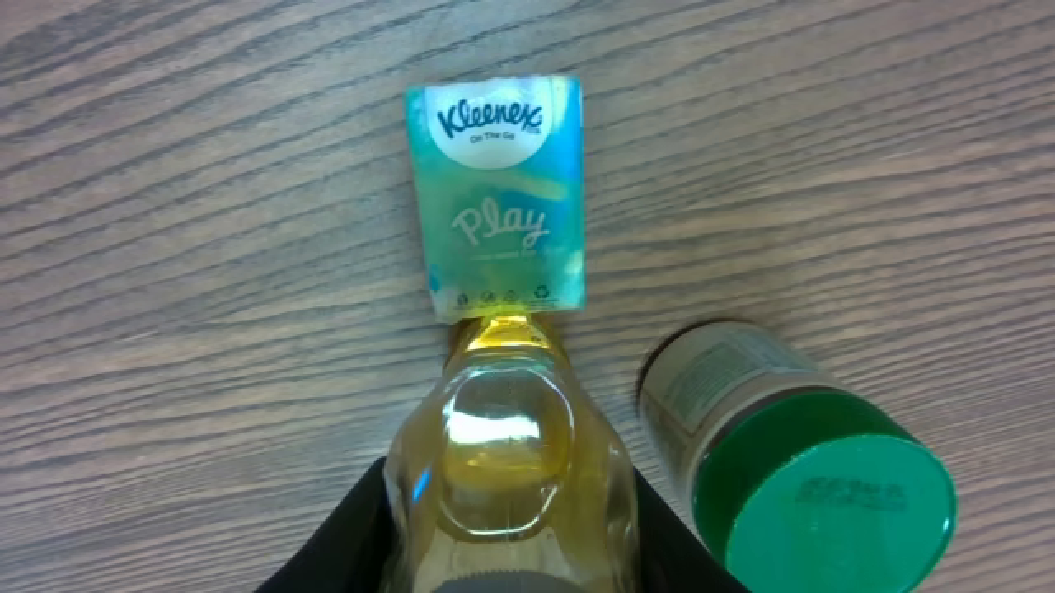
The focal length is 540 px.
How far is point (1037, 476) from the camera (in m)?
0.254
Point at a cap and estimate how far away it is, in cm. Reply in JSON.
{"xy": [826, 493], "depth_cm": 13.7}
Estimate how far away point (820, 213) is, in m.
0.204
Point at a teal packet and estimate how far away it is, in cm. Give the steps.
Position in the image: (492, 129)
Edges: (491, 79), (514, 312)
Size in the image = √((514 - 491)² + (312 - 79)²) = 234 px
Physical size ≈ 7.2 cm
Distance = focal length · physical size / size in the image = 540 · 7.2 / 234 = 16.6 cm
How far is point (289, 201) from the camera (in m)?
0.185
